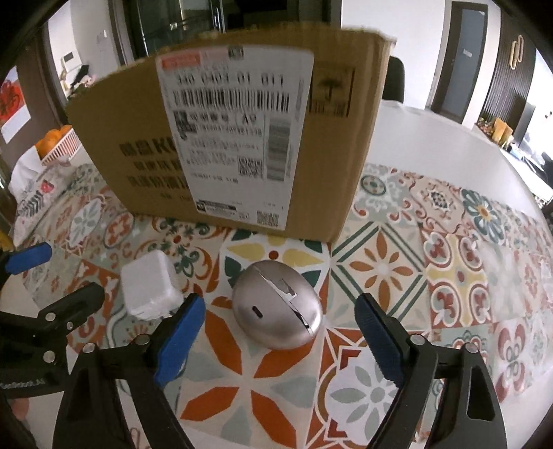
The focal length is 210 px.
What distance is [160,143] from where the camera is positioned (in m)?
0.11

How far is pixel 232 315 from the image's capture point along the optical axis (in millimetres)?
145

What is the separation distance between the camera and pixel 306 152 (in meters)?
0.10

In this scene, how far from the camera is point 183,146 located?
0.11 m

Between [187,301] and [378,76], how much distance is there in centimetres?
13.7

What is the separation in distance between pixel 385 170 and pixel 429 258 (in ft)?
0.40

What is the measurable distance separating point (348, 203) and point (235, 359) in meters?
0.13

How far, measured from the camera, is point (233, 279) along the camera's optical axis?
0.16 metres

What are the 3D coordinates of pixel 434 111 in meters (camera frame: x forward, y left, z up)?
(2.224, -2.434, 1.981)

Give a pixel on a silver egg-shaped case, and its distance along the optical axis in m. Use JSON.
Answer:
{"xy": [277, 307], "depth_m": 0.119}

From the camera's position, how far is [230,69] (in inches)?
2.70

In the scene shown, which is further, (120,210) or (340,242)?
(120,210)

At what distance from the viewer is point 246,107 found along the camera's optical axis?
8.5 cm

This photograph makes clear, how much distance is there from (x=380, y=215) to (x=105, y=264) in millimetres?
288

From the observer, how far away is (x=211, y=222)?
0.18 m

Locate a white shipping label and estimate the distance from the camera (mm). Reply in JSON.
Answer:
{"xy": [235, 138], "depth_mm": 102}

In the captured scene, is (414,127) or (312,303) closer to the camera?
(312,303)

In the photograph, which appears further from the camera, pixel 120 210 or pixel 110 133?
pixel 120 210

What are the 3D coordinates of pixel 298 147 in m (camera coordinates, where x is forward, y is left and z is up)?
(0.100, -0.010, 0.045)
